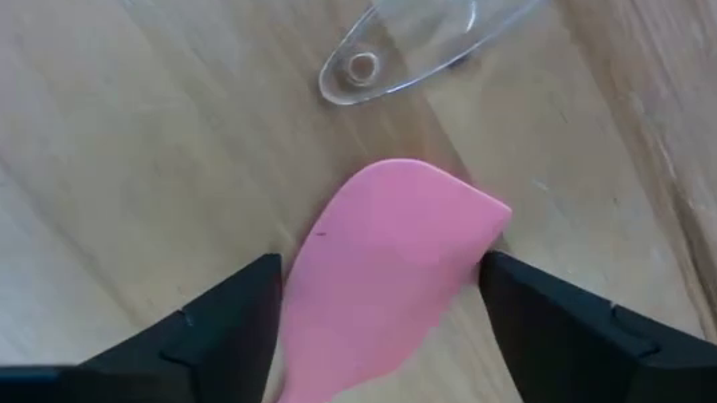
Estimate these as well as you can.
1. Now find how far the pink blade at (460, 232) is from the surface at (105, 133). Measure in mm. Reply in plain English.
Measured in 3D, the distance from the surface at (105, 133) to the pink blade at (460, 232) is 67 millimetres.
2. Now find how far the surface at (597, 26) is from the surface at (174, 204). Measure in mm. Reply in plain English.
Measured in 3D, the distance from the surface at (174, 204) to the surface at (597, 26) is 81 millimetres.
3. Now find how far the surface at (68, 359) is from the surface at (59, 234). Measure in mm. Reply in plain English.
Measured in 3D, the distance from the surface at (59, 234) to the surface at (68, 359) is 31 millimetres.
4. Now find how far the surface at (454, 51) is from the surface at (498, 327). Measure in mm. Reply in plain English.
Measured in 3D, the distance from the surface at (498, 327) to the surface at (454, 51) is 60 millimetres.
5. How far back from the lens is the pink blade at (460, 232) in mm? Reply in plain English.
The camera is separated from the pink blade at (460, 232) by 85 millimetres.
